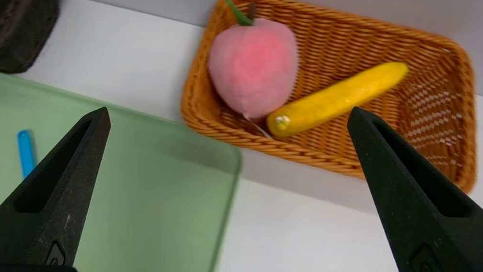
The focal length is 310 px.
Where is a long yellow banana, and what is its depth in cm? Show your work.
Location: (335, 97)
Edges: (332, 84), (345, 113)
Size in the image = √((345 − 332)² + (113 − 84)²) = 32 px
Physical size ≈ 3.8 cm
Depth = focal length × physical size ÷ size in the image = 310 × 3.8 ÷ 32 = 36.8 cm
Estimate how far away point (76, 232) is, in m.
0.083
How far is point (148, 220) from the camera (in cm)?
35.8
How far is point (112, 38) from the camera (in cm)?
46.0
